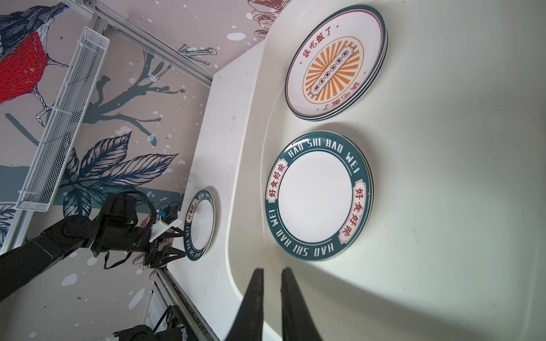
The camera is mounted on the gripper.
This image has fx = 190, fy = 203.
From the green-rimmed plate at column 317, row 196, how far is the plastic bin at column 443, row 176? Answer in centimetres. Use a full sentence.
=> The green-rimmed plate at column 317, row 196 and the plastic bin at column 443, row 176 sit about 14.8 centimetres from each other.
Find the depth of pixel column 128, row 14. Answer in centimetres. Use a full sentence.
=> From the lens, pixel column 128, row 14 is about 59.1 centimetres away.
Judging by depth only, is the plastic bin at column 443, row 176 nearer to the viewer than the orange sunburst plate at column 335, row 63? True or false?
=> True.
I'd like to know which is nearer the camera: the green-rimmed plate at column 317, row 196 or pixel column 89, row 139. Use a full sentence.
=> Of the two, the green-rimmed plate at column 317, row 196 and pixel column 89, row 139, the one nearest the camera is the green-rimmed plate at column 317, row 196.
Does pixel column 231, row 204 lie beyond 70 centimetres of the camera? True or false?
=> False.
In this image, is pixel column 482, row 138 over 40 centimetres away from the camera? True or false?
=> False.
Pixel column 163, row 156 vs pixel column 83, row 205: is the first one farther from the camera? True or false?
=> True.
